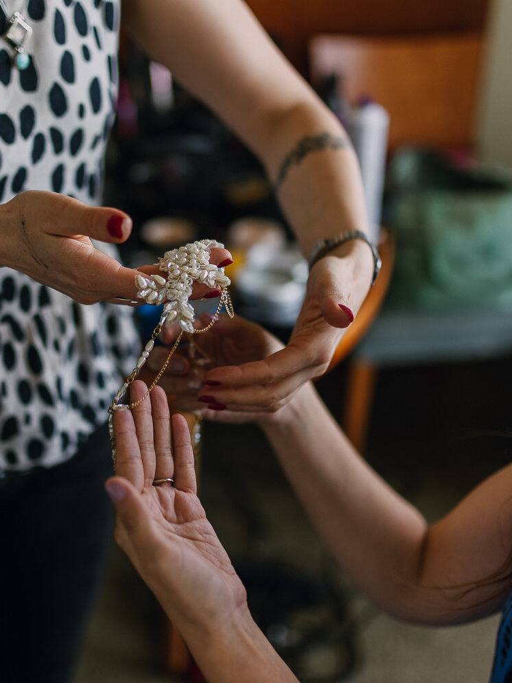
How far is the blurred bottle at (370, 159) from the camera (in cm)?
179.2
